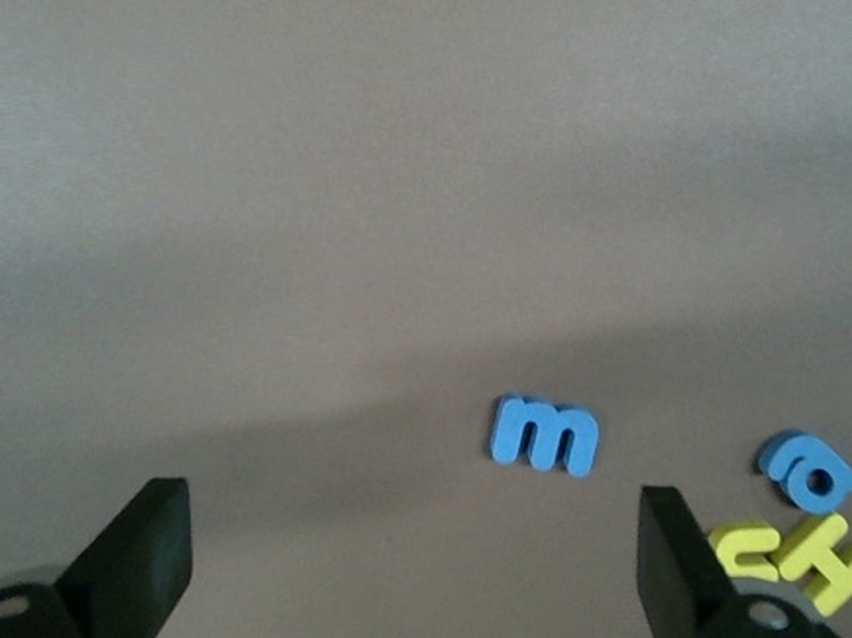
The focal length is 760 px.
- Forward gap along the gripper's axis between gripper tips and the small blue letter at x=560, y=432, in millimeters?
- Looks like 104 mm.
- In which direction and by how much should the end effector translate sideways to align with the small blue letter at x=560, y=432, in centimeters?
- 4.4 cm to the right, roughly.
